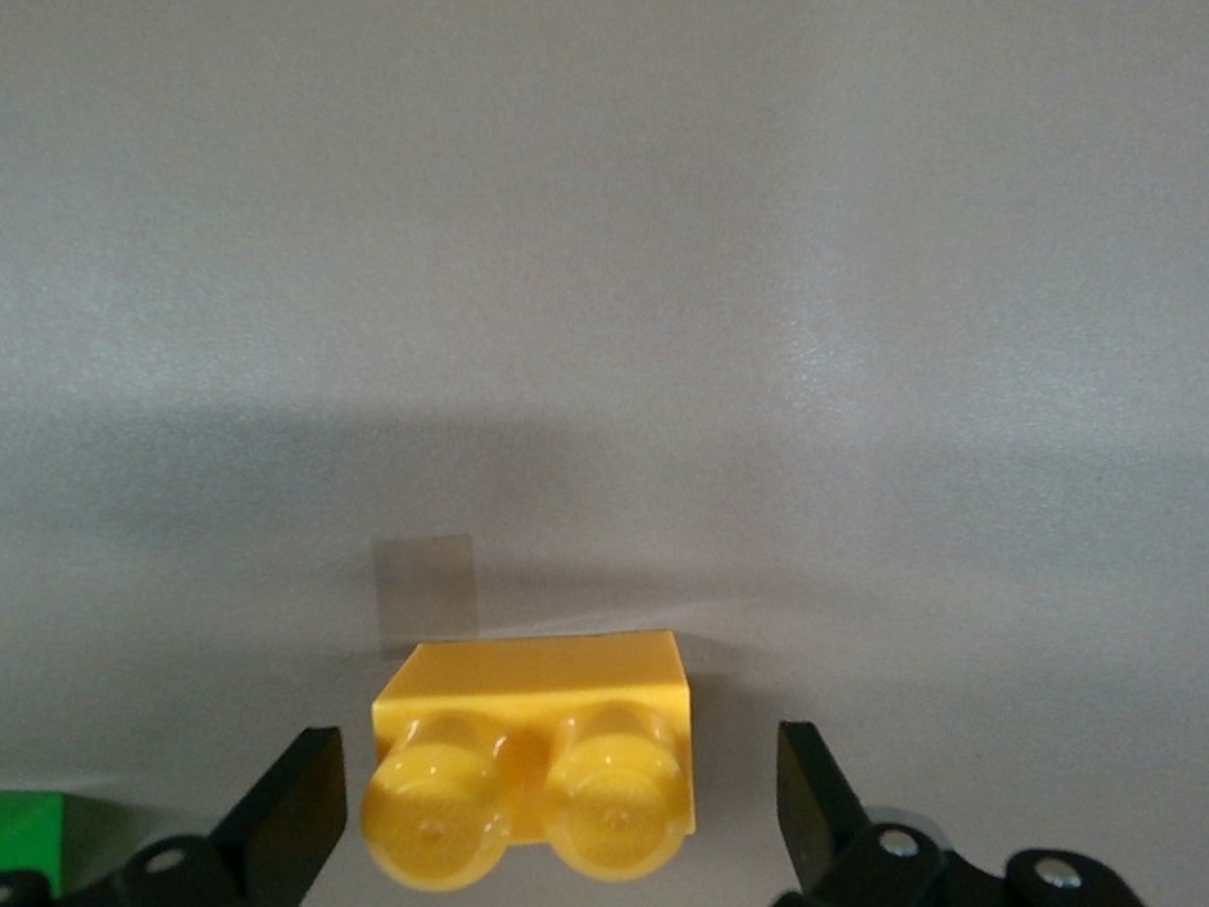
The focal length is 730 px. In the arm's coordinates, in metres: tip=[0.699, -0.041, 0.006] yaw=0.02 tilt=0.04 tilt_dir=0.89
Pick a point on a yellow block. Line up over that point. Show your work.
Yellow block: at (556, 737)
Where the gripper would land: (564, 738)
Error right in the image ≈ 0.000 m
Error up in the image ≈ 0.010 m
Image right, in the arm's axes = (cos(yaw), sin(yaw)) = (cos(0.02), sin(0.02)) = (1.000, 0.020)
Image up, in the arm's axes = (-sin(yaw), cos(yaw)) = (-0.020, 1.000)
Move = error right · image right + error up · image up = 0.000 · (1.000, 0.020) + 0.010 · (-0.020, 1.000) = (0.000, 0.010) m
New position = tip + move = (0.699, -0.041) + (0.000, 0.010) = (0.699, -0.031) m
Length of the move = √(0.000² + 0.010²) = 0.010 m
Lined up already (within 0.02 m)? 0.010 < 0.02, so yes
